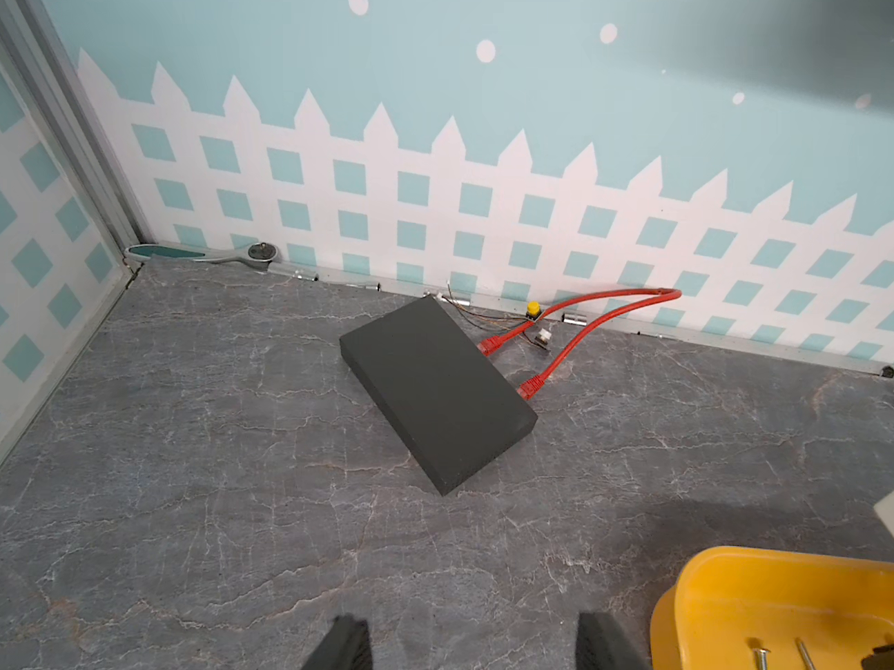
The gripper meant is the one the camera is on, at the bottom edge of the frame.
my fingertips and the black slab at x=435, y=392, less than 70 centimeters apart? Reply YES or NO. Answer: YES
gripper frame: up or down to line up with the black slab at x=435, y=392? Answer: down
